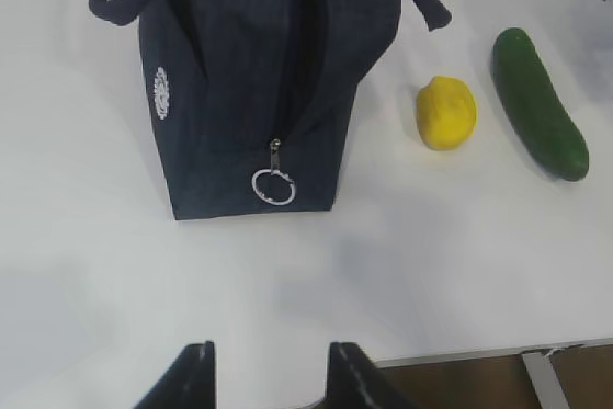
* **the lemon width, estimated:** 47 mm.
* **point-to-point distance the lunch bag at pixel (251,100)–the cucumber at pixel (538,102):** 279 mm.
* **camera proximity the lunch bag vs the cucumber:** The lunch bag.
